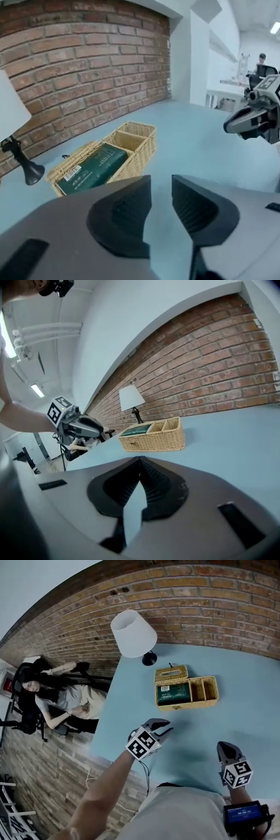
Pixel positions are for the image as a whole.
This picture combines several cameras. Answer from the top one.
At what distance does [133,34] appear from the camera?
1.541ft

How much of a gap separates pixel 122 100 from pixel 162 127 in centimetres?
30.2

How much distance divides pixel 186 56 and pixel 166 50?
0.17 meters

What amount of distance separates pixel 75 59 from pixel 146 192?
575mm

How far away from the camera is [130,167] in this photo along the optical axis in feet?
0.88

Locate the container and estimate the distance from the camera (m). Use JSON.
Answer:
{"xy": [131, 136], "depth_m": 0.335}

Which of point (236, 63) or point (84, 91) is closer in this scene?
point (84, 91)

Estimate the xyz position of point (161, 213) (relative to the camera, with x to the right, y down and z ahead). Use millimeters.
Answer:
(42, 170, 229)

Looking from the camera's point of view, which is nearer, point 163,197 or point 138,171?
point 163,197

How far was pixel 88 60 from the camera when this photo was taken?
42.3cm

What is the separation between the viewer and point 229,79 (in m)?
1.86

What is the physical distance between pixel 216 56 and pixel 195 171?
8.145 ft

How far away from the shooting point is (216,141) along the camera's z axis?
0.37 m

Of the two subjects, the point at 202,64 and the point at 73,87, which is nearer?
the point at 73,87

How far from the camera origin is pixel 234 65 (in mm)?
2625

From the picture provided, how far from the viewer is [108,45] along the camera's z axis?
0.44 m

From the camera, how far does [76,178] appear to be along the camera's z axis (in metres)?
0.23

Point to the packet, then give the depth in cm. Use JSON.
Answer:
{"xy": [93, 168], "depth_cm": 24.4}

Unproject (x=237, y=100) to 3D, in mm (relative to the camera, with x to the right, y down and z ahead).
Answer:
(1115, -431, 882)
